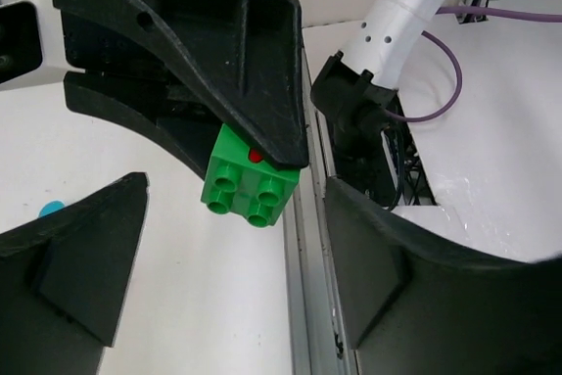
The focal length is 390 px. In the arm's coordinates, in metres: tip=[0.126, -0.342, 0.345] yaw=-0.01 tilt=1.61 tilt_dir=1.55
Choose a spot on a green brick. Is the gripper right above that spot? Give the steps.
Green brick: pixel (245, 188)
Spot straight below the gripper: (233, 186)
Error right in the picture ≈ 0.006 m
Error up in the picture ≈ -0.004 m
Picture right, in the arm's axes = (cos(yaw), sin(yaw)) = (cos(-0.01), sin(-0.01)) = (1.000, -0.010)
Picture up, in the arm's axes = (-sin(yaw), cos(yaw)) = (0.010, 1.000)
Move = error right × picture right + error up × picture up = 0.006 × (1.000, -0.010) + (-0.004) × (0.010, 1.000) = (0.006, -0.004) m
Target = tip + move = (0.126, -0.342) + (0.006, -0.004) = (0.132, -0.346) m
Distance to move = √(0.006² + (-0.004)²) = 0.007 m
Lined up (within 0.02 m)? 0.007 < 0.02, so yes
